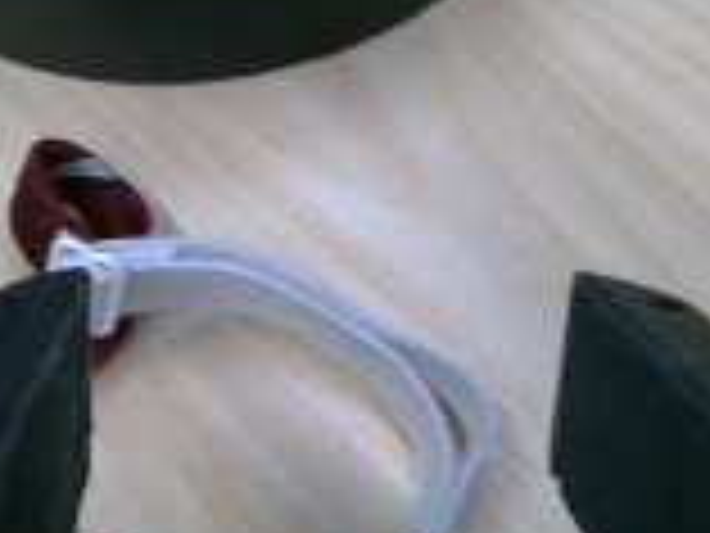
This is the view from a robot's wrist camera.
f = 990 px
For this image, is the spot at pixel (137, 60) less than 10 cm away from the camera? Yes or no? No.
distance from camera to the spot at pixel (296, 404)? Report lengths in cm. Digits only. 14.7
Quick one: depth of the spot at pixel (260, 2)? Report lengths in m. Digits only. 0.157
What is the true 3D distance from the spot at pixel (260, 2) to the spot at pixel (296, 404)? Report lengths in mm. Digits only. 64
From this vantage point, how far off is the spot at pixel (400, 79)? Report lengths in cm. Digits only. 17.4
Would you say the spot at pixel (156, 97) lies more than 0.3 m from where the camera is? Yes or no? No.
